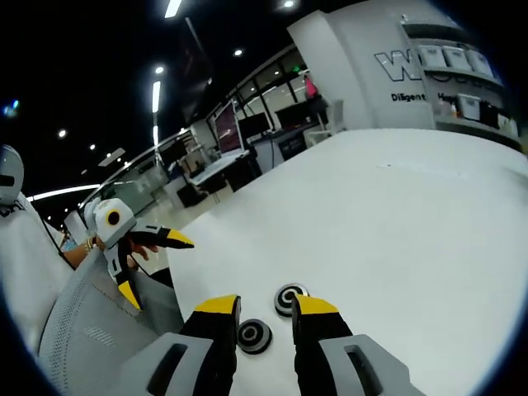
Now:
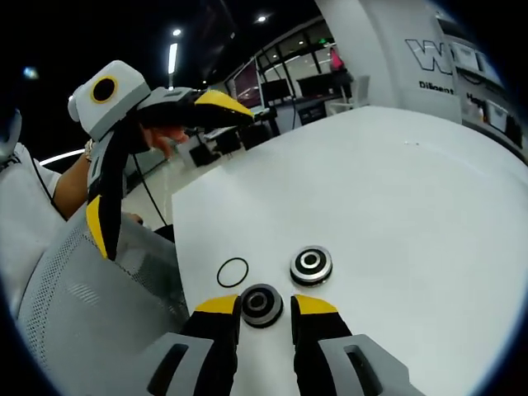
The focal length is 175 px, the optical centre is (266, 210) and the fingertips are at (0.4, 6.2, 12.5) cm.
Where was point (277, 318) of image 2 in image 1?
[267, 345]
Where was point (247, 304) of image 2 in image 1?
[241, 336]
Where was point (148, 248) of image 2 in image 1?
[146, 292]
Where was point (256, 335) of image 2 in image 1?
[250, 360]
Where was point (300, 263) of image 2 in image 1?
[282, 299]
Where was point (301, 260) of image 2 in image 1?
[282, 296]
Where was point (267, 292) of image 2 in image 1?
[257, 325]
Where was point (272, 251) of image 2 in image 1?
[259, 289]
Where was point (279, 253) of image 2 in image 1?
[265, 289]
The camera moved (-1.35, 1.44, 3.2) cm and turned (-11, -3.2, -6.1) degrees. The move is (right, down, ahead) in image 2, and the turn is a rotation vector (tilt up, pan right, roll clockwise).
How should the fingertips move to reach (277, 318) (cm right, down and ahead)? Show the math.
Same point in image 1: (267, 345)
Lens distortion: too large to triangulate
Depth ≈ 13.7 cm
Right of the camera ≈ 1.0 cm
Down from the camera ≈ 9.8 cm
From the fingertips = (right, down, depth) - fingertips = (1.0, 9.8, 13.7) - (0.4, 6.2, 12.5) = (0.6, 3.6, 1.2) cm
Is that point where the fingertips would close? no
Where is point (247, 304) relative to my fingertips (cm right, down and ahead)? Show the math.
Same point in image 1: (241, 336)
Lens distortion: too large to triangulate
Depth ≈ 14.2 cm
Right of the camera ≈ -1.7 cm
Down from the camera ≈ 8.6 cm
From the fingertips = (right, down, depth) - fingertips = (-1.7, 8.6, 14.2) - (0.4, 6.2, 12.5) = (-2.1, 2.4, 1.7) cm
Is that point where the fingertips would close? no
